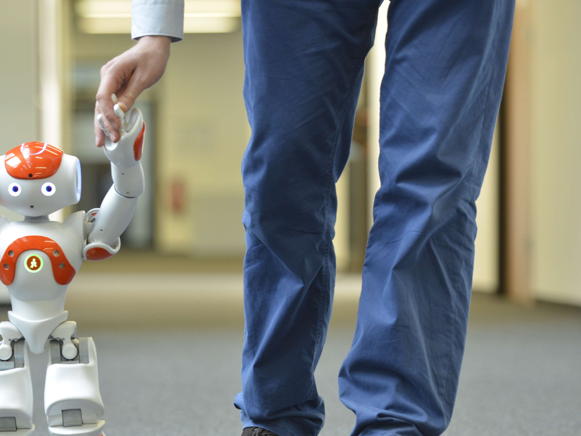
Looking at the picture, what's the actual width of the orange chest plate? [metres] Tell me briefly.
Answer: My estimate is 0.11 m.
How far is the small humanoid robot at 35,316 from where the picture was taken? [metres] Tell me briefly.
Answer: 2.14 m or so.
